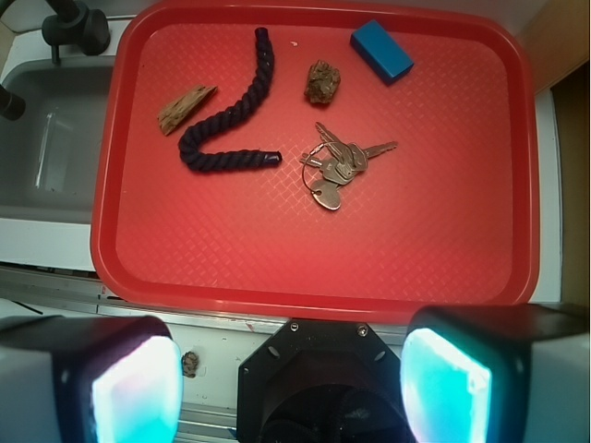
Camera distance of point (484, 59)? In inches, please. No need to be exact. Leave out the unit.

11

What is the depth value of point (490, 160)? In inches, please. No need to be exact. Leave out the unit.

11

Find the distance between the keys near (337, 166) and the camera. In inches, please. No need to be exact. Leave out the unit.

11

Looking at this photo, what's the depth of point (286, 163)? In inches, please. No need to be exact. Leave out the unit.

11

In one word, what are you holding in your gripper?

Nothing

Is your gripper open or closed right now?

It's open

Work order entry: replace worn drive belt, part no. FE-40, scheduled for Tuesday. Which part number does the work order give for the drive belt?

FE-40

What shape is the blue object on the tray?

A rectangular block

